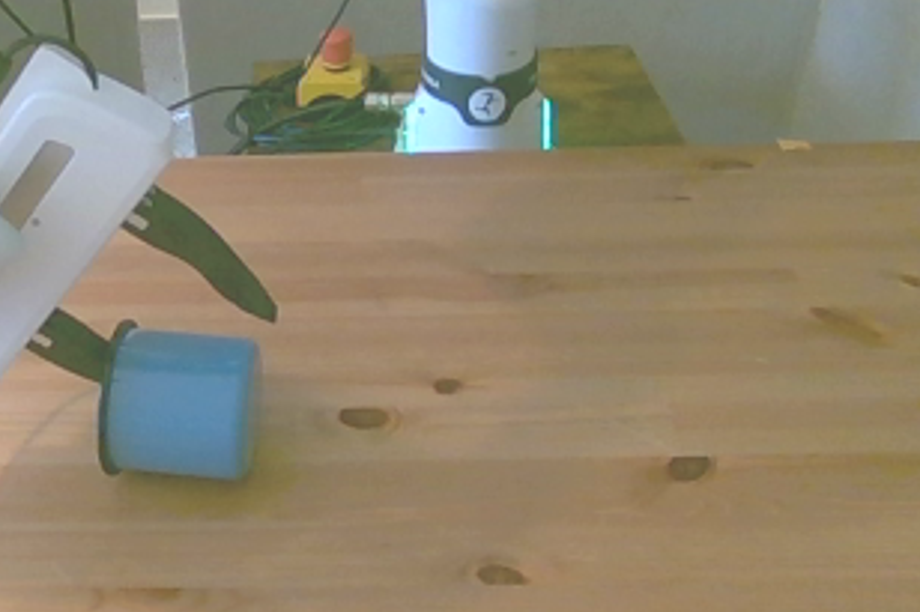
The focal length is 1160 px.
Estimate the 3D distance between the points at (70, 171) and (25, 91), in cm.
4.5
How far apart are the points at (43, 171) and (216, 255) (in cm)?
9.8
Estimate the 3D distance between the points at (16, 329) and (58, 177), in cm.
10.3
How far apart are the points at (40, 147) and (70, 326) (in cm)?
12.6
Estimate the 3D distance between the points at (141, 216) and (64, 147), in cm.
5.3
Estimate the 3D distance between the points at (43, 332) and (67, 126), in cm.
13.6
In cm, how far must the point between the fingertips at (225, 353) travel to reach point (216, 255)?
7.0
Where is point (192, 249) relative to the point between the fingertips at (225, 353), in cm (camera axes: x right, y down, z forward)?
-1.3, -5.8, -5.5
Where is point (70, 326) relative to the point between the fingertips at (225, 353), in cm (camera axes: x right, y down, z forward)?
-8.5, -1.5, -0.4
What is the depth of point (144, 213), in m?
0.576
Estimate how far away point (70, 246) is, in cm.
58.1
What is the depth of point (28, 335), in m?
0.626
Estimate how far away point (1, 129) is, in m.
0.544
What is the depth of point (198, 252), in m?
0.589
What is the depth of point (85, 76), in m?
0.543
